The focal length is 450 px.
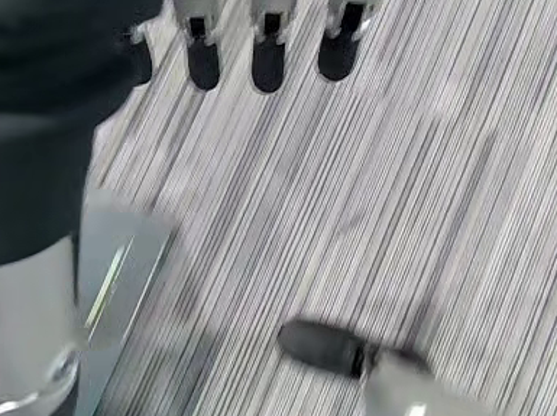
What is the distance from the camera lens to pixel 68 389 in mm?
88

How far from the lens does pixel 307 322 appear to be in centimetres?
60.8

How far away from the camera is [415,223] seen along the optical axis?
629 mm

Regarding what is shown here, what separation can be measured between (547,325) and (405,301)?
16.0 centimetres

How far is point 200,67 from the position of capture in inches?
6.75

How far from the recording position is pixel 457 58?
0.652 metres

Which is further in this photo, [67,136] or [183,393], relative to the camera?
[183,393]

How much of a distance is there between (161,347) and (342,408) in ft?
0.835

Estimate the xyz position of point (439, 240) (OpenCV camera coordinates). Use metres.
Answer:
(0.205, 0.041, 0.624)

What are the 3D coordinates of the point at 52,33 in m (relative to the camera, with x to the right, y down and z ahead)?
(-0.026, -0.020, 0.050)

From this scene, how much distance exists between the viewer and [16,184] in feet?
0.189

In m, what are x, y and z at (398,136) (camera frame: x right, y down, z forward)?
(0.163, -0.099, 0.648)

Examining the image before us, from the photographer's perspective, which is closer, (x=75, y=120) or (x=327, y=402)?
(x=75, y=120)

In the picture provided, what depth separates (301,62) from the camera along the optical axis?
0.680m

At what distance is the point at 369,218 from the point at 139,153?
0.355 meters

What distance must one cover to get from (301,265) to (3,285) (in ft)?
1.908

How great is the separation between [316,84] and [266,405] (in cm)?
45.0

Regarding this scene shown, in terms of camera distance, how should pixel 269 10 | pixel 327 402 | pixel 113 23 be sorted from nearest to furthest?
pixel 113 23 → pixel 269 10 → pixel 327 402

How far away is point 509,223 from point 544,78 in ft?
0.645

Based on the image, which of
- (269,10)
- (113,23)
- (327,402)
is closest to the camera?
(113,23)

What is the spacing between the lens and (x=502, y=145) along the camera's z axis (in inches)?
24.81

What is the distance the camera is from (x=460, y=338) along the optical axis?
0.604m

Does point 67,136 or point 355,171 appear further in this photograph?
point 355,171
